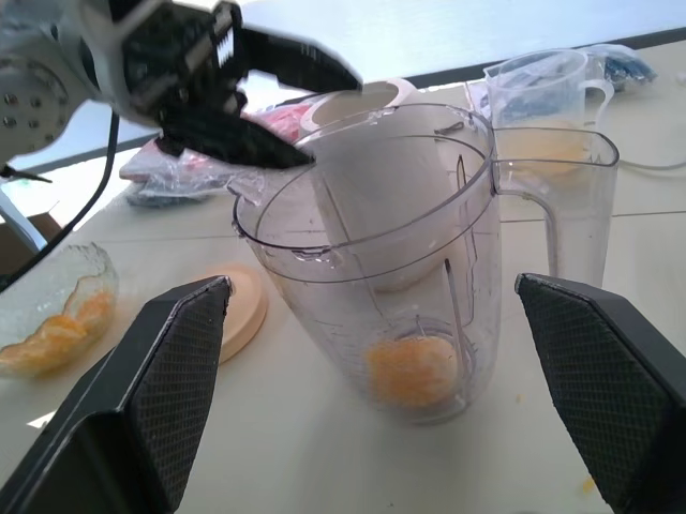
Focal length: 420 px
When the spot at (x=53, y=95) and the spot at (x=77, y=337) are compared by camera distance, the farther is the spot at (x=77, y=337).
Of the spot at (x=117, y=206) and the spot at (x=28, y=65), the shallower in depth is the spot at (x=28, y=65).
A string stretched from the spot at (x=53, y=95) to the spot at (x=258, y=55) would measure thirteen centimetres.
